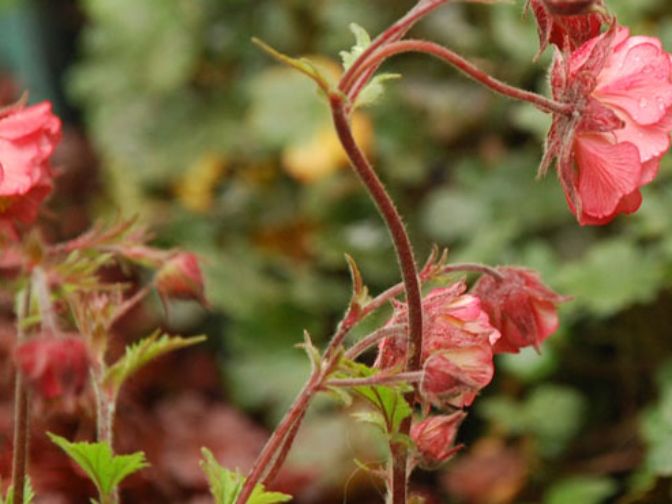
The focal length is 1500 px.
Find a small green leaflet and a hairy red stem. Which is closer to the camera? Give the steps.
Small green leaflet: pixel (143, 356), depth ≈ 27.9 cm
Hairy red stem: pixel (465, 70), depth ≈ 23.7 cm
Compare the depths: 23.7 < 27.9
Closer: hairy red stem
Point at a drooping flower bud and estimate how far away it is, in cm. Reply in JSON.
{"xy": [447, 346], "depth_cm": 25.3}
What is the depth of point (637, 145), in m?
0.259
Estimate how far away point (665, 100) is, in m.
0.256
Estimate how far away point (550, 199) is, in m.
0.602
